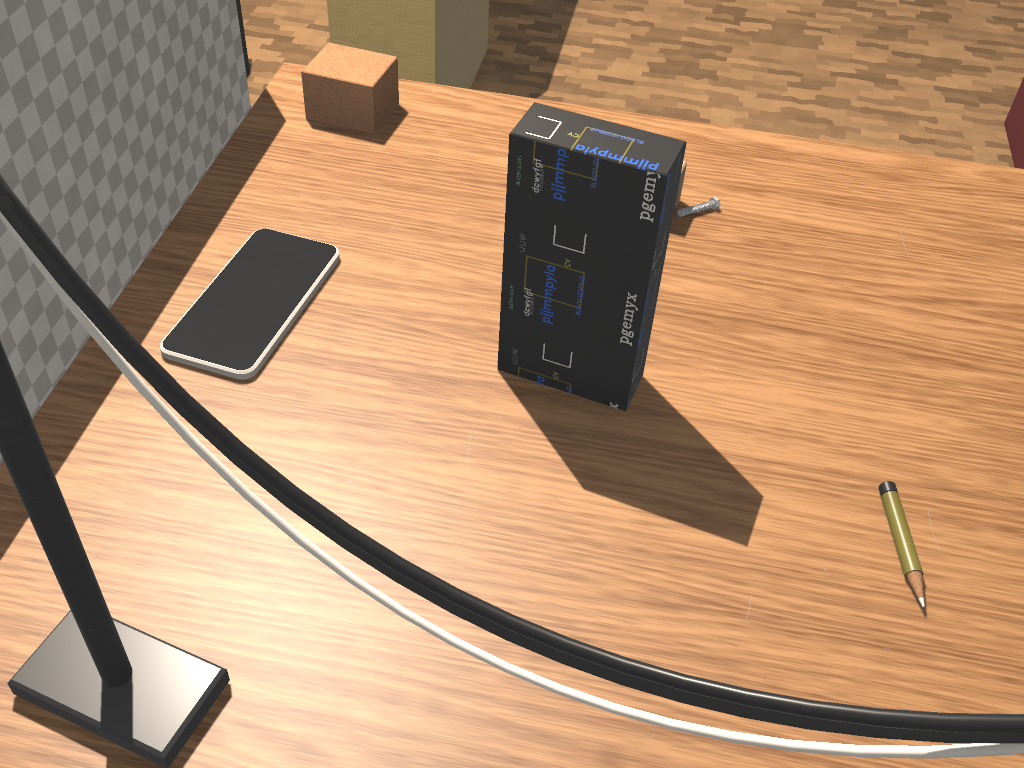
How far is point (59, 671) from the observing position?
0.54 m

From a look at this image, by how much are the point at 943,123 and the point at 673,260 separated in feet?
6.01

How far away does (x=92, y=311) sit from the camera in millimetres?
331

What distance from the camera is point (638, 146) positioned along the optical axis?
59.3cm

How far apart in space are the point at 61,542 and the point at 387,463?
24.3cm

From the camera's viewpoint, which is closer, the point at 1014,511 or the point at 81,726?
the point at 81,726

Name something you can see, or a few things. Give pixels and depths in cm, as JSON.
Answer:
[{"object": "box", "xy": [584, 251], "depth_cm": 63.1}, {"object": "pen", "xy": [902, 538], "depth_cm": 63.2}]

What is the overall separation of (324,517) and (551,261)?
0.33 m

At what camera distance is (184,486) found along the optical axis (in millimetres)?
647

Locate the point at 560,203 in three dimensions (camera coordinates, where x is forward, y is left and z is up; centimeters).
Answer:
(61.5, -2.8, 10.3)

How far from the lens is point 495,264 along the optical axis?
2.652 ft

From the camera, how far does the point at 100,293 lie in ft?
2.72

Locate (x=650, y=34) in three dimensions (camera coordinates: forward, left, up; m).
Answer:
(2.608, -0.336, 0.849)

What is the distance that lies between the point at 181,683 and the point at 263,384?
0.23 m

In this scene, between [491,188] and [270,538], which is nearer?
[270,538]

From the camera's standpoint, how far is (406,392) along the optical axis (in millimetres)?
710

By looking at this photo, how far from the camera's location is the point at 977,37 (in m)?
2.67

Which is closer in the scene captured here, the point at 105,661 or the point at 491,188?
the point at 105,661
